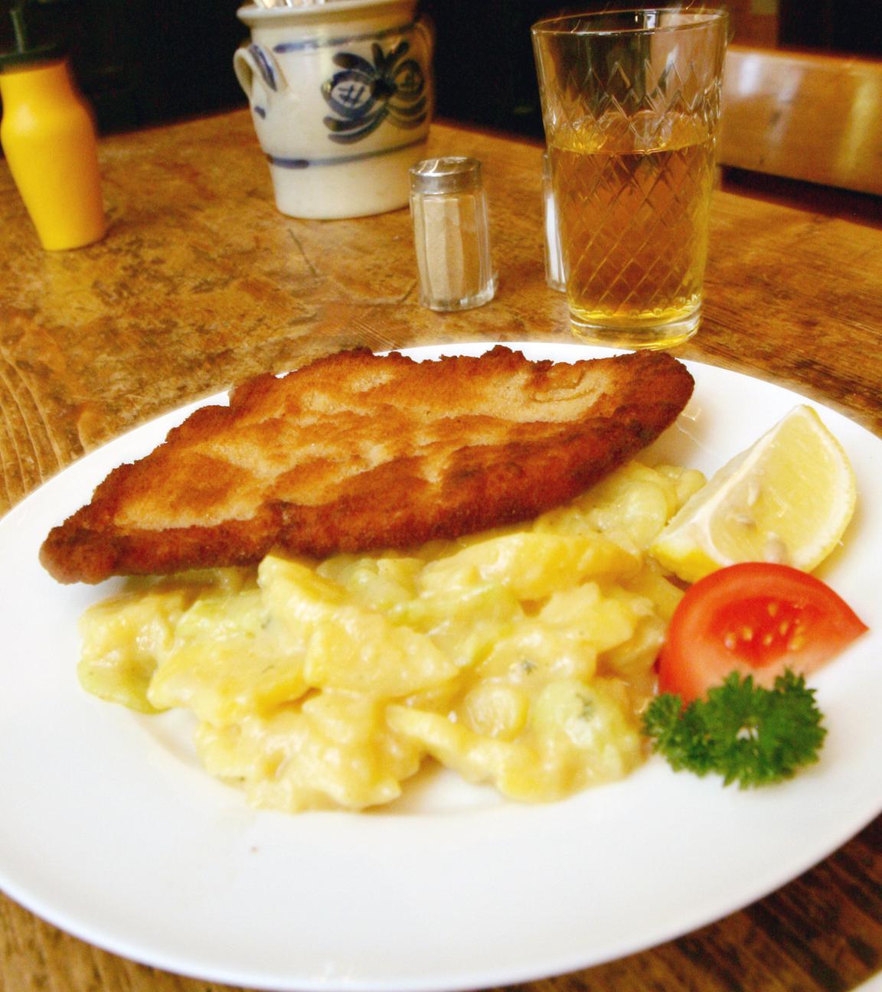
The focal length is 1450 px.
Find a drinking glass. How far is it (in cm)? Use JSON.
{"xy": [633, 164], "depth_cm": 55.9}
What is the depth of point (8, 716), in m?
0.389
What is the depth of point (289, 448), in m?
0.469
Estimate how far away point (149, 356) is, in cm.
66.3
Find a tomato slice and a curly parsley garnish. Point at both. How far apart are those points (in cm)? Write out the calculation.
Tomato slice: pixel (752, 627), depth: about 37.8 cm
Curly parsley garnish: pixel (740, 729), depth: about 35.4 cm
Difference in the image plane: about 2.4 cm
Depth difference = 37.8 - 35.4 = 2.4 cm
Distance = sqrt(difference in the image plane^2 + depth difference^2) = sqrt(2.4^2 + 2.4^2) = 3.4 cm
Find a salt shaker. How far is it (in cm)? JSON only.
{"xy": [452, 233], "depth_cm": 65.0}
